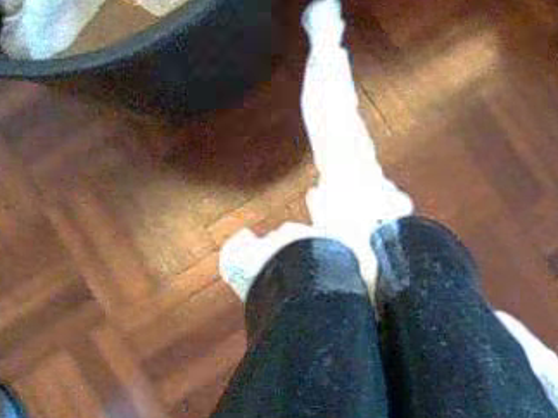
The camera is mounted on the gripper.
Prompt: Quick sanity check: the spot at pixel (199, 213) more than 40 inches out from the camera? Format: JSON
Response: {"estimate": false}

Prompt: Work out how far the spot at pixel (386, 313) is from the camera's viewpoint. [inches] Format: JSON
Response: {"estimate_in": 2.9}

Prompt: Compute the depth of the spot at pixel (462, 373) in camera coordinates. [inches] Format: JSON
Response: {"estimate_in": 2.4}

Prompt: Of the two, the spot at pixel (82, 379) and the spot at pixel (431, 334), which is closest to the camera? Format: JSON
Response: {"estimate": "spot at pixel (431, 334)"}

